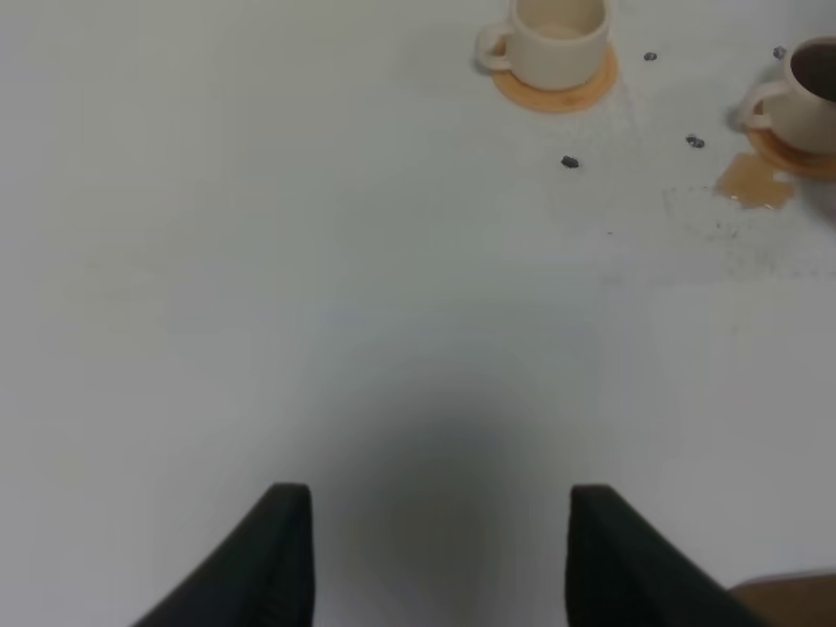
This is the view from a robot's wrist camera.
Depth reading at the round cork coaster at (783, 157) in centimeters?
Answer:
Roughly 43.3cm
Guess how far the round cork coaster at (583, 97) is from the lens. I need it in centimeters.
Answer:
Roughly 45.8cm
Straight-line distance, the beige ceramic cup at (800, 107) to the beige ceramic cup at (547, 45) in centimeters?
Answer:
Roughly 13.3cm
